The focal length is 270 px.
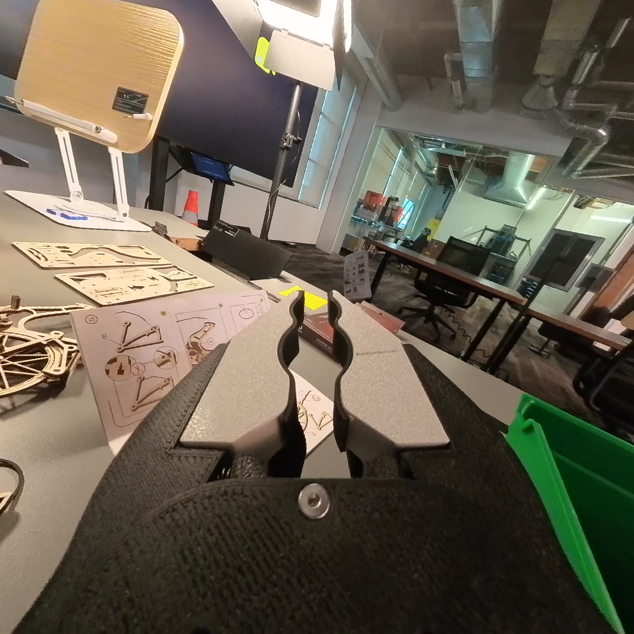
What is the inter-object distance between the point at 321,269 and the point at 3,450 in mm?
3982

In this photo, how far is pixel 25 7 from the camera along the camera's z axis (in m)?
0.921

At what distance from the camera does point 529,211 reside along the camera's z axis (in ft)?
16.281

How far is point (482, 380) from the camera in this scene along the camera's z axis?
1.424ft

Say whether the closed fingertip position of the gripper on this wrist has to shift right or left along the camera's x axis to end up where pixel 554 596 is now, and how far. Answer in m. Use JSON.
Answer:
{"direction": "right", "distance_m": 0.037}

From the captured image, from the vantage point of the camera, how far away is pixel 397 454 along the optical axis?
0.206ft

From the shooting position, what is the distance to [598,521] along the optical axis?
16.2 centimetres

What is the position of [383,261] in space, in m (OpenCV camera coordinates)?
(0.643, -0.535, 2.559)

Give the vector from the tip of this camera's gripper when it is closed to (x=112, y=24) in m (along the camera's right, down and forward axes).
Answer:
(-0.360, -0.501, 0.314)

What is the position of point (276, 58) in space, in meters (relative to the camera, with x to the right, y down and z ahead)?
(-0.097, -0.617, 0.636)

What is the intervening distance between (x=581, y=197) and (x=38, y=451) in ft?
22.125

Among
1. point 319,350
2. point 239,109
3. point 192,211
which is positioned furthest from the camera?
point 239,109

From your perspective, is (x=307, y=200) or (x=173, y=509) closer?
(x=173, y=509)

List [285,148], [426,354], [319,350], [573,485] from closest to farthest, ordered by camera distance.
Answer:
[573,485] → [319,350] → [426,354] → [285,148]

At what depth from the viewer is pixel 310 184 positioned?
15.730ft

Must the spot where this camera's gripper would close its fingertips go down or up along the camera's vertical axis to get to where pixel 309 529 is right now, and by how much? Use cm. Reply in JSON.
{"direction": "down", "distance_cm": 5.1}

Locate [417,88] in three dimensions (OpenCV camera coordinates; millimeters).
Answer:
(1635, -3713, 4325)

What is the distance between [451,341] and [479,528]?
310.0 centimetres

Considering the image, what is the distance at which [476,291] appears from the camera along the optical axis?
7.120 feet

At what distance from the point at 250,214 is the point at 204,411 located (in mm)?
4083

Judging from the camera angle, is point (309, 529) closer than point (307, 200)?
Yes

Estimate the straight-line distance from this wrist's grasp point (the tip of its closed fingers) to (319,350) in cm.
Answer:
20.9

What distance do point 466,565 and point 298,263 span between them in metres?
3.939

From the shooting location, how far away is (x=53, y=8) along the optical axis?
0.496 metres

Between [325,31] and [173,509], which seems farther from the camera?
[325,31]

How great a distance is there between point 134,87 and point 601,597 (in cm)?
72.4

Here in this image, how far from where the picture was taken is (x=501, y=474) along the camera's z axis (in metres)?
0.058
